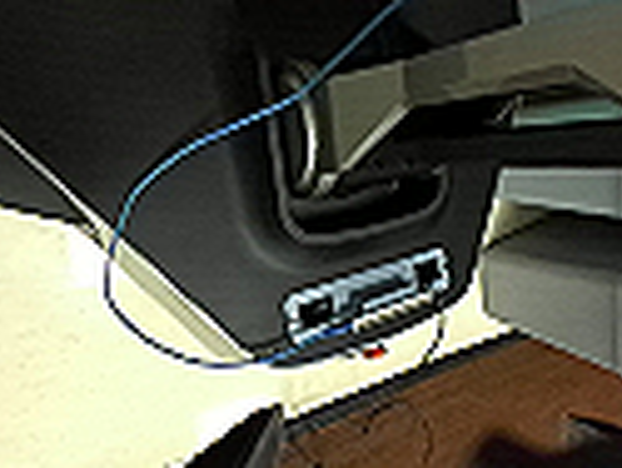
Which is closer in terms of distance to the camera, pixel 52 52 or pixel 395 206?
pixel 52 52

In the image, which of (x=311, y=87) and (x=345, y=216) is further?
(x=345, y=216)

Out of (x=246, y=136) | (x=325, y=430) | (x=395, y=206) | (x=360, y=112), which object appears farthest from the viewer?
(x=325, y=430)

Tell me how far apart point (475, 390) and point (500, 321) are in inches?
8.44

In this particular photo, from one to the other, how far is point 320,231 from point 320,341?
0.12 m

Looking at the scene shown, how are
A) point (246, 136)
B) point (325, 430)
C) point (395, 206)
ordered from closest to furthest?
point (246, 136), point (395, 206), point (325, 430)

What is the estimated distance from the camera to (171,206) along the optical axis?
411 mm

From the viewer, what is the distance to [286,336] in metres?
0.46

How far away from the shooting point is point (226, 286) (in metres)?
0.43

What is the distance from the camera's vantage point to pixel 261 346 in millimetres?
449

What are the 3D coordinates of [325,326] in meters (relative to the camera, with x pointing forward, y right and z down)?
(0.477, 0.016, 0.097)

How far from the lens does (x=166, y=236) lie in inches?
16.15

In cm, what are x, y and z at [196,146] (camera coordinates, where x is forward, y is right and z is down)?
(39.5, -9.7, -7.4)

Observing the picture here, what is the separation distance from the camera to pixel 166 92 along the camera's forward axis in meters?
0.41

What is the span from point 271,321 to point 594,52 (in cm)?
35.2

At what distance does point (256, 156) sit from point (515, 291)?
0.79 metres

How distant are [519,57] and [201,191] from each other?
0.945 ft

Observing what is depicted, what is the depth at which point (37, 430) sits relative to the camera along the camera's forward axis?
2.335ft

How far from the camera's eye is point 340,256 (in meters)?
0.49

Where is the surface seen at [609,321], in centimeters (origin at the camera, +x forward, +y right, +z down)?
(81.2, 56.4, 16.5)

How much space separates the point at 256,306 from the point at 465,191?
0.31 metres

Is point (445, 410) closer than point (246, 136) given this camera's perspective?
No

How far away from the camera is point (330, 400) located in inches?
36.33
